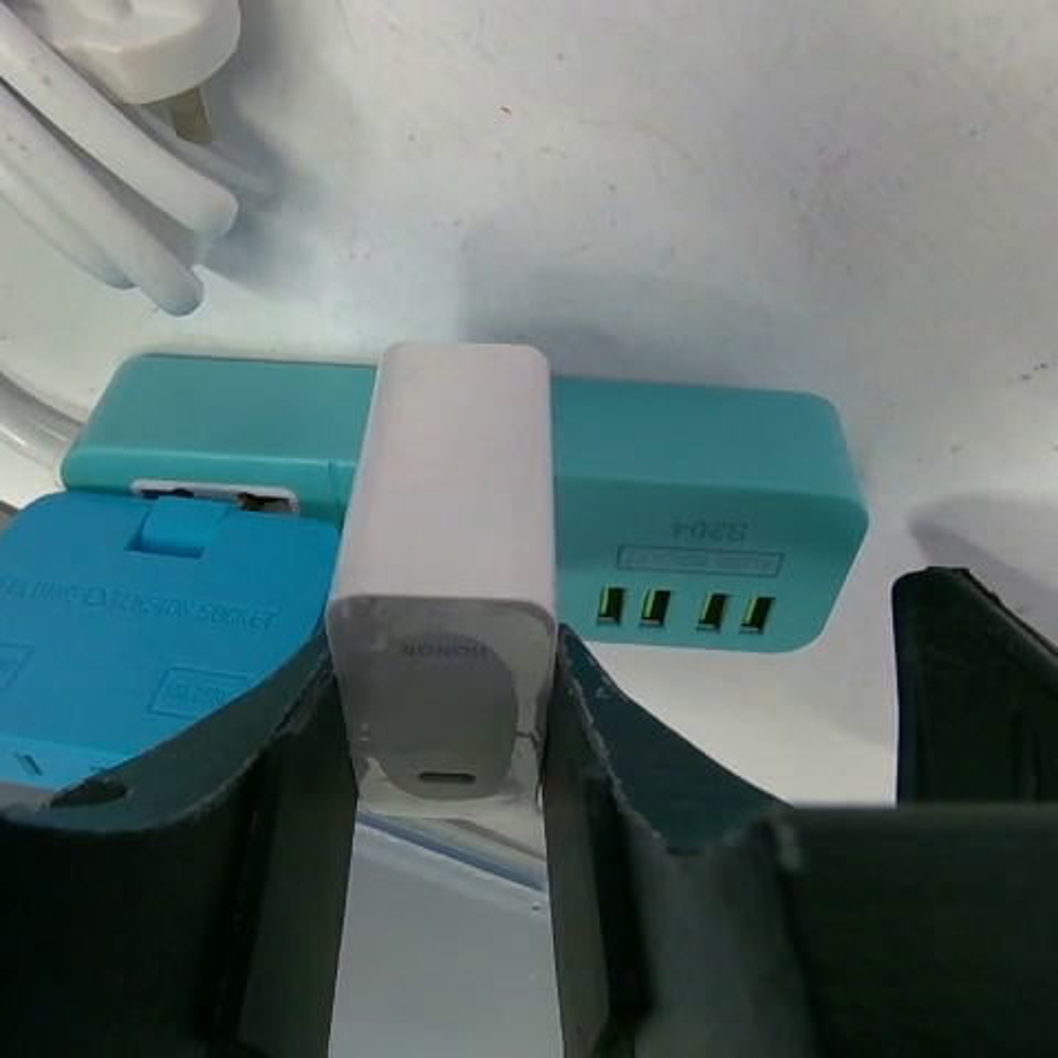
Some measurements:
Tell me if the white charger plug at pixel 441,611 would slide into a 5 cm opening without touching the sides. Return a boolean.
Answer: true
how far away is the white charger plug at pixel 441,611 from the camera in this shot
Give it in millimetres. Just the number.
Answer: 108
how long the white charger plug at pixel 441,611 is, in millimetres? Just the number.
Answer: 76
